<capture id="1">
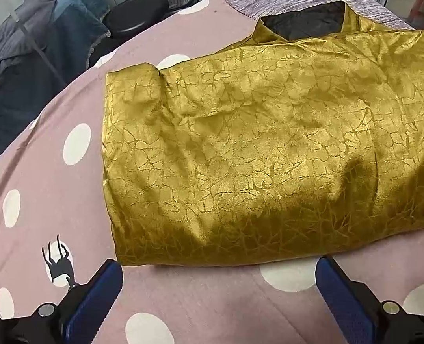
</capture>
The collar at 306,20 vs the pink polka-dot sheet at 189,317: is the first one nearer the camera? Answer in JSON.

{"estimate": false}

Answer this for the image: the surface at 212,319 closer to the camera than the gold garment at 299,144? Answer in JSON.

{"estimate": false}

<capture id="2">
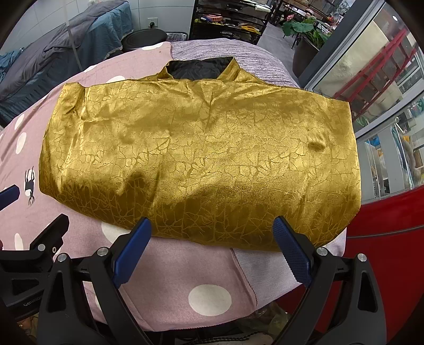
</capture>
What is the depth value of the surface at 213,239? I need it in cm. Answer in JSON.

{"estimate_cm": 18.3}

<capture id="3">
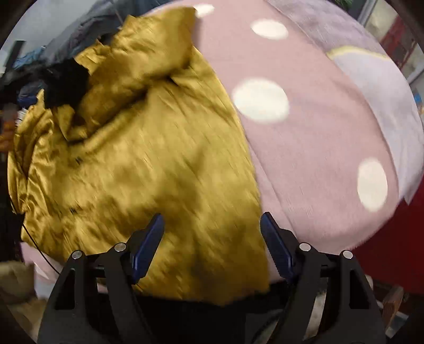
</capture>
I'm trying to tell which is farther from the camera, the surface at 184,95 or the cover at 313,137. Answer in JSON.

{"estimate": "surface at 184,95"}

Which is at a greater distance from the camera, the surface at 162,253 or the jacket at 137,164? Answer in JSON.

{"estimate": "jacket at 137,164"}

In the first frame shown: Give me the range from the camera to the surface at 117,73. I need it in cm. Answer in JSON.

{"estimate_cm": 24.6}

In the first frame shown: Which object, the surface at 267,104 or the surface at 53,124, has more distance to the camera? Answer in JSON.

{"estimate": "surface at 53,124"}

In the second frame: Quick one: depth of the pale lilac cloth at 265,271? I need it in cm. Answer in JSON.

{"estimate_cm": 23.1}

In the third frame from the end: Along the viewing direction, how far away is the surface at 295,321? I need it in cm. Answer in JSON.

{"estimate_cm": 22.4}

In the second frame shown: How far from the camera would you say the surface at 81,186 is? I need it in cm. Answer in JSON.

{"estimate_cm": 16.9}

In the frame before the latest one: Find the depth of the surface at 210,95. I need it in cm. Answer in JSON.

{"estimate_cm": 20.6}

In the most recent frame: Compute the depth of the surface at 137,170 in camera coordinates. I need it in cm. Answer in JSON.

{"estimate_cm": 18.8}

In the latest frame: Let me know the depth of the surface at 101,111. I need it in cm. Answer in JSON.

{"estimate_cm": 20.1}

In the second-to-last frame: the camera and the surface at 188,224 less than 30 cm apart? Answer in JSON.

{"estimate": true}

